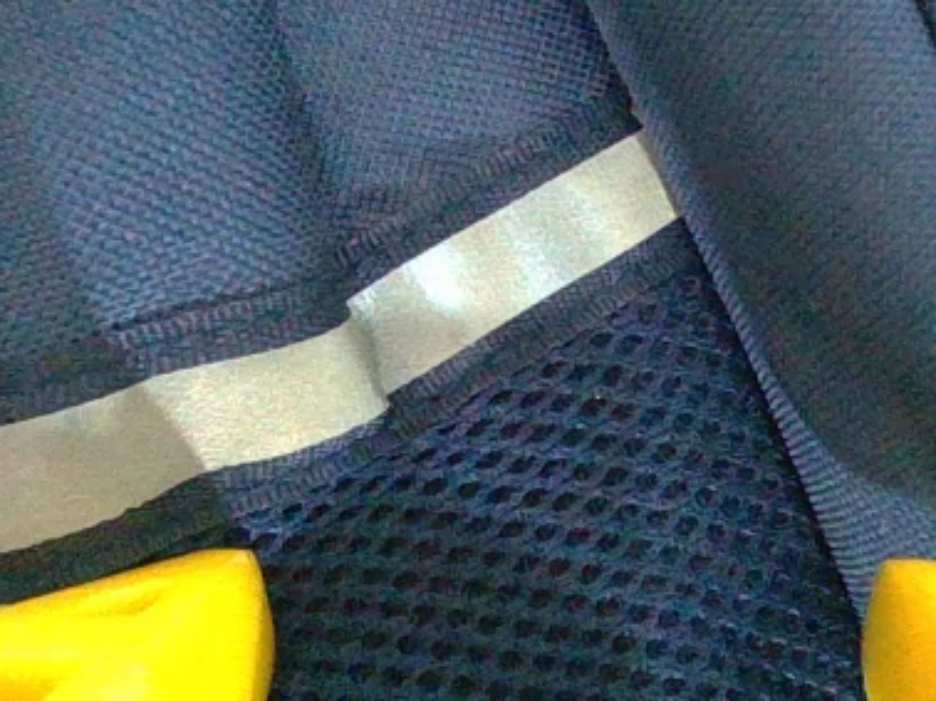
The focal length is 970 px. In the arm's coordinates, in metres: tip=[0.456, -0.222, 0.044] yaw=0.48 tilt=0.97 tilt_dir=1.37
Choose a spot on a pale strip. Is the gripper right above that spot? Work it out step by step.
Pale strip: at (362, 348)
Going straight down, the gripper lands at: (511, 599)
Error right in the image ~ -0.015 m
Error up in the image ~ 0.026 m
Image right, in the arm's axes = (cos(yaw), sin(yaw)) = (cos(0.48), sin(0.48)) = (0.887, 0.462)
Image up, in the arm's axes = (-sin(yaw), cos(yaw)) = (-0.462, 0.887)
Move = error right * image right + error up * image up = -0.015 * (0.887, 0.462) + 0.026 * (-0.462, 0.887) = (-0.025, 0.016) m
New position = tip + move = (0.456, -0.222) + (-0.025, 0.016) = (0.431, -0.206) m
Length of the move = sqrt((-0.025)**2 + 0.016**2) = 0.030 m
Lined up (within 0.02 m)? 0.030 >= 0.02, so no
